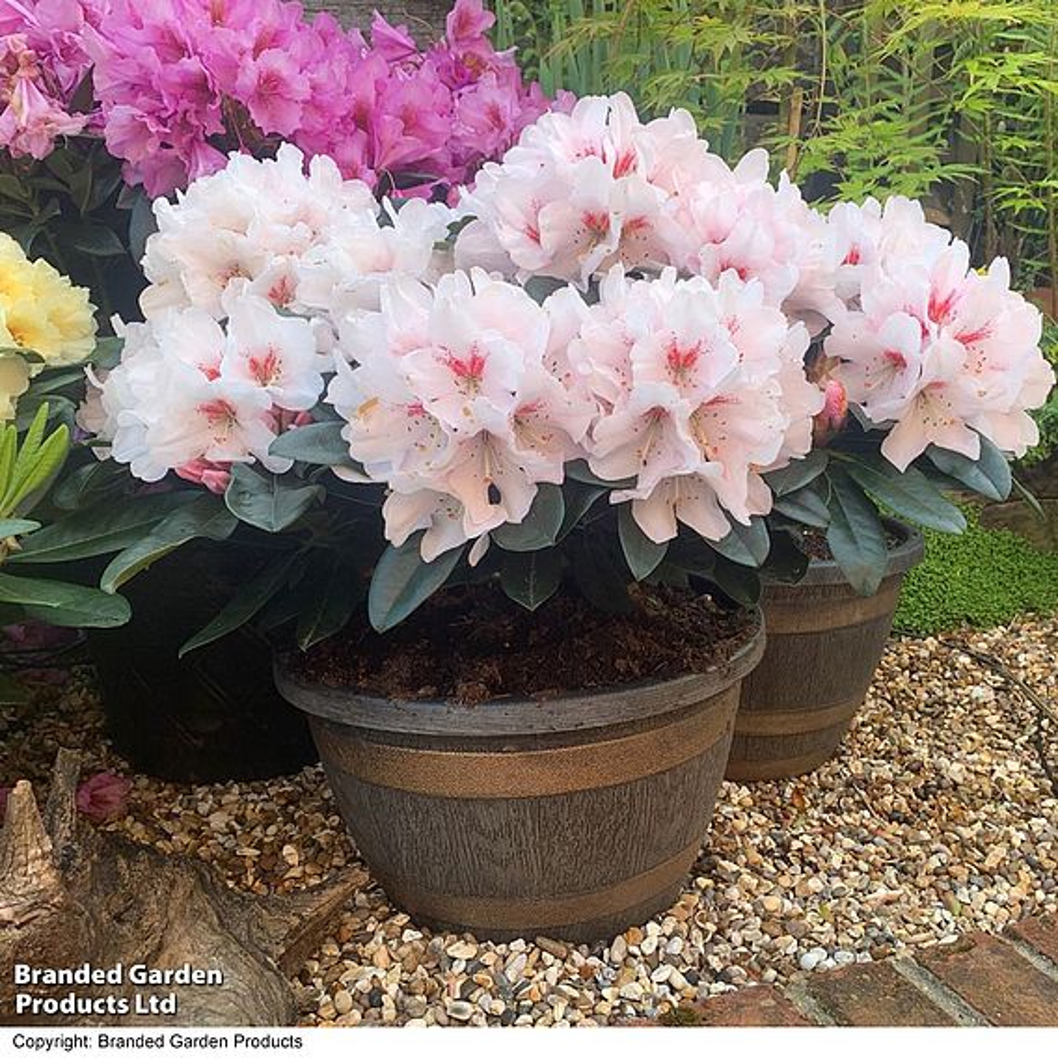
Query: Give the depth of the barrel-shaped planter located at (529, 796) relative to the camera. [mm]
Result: 1437 millimeters, roughly.
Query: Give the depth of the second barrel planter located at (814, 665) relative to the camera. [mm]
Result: 1837 millimeters, roughly.
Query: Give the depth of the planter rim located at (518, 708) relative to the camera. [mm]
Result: 1410 millimeters, roughly.
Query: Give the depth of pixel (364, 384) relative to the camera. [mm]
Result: 1285 millimeters, roughly.
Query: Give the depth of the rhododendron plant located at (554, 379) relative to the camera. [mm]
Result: 1283 millimeters, roughly.
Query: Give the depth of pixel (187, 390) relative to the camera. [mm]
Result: 1326 millimeters, roughly.
